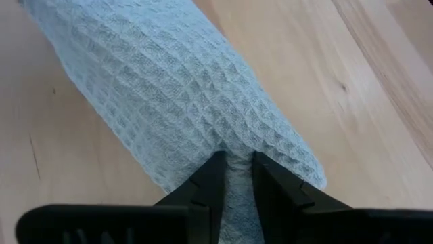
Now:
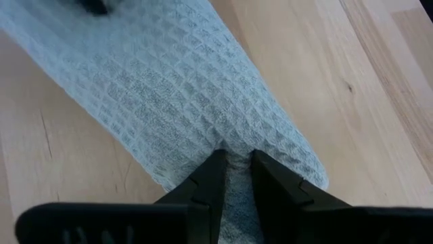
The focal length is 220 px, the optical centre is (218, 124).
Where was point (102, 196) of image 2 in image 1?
hidden
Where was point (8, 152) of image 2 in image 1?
out of view
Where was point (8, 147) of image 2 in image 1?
out of view
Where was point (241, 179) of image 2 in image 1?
moved
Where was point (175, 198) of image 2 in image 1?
on the gripper
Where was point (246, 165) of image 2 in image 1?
moved
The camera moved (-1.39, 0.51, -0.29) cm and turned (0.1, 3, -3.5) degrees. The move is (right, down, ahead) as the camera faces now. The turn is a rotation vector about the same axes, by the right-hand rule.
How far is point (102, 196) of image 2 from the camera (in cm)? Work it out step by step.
Match in image 1: hidden, so can't triangulate
Estimated depth ≈ 9.7 cm
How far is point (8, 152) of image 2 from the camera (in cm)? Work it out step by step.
Match in image 1: out of view, so can't triangulate
Estimated depth ≈ 9.2 cm
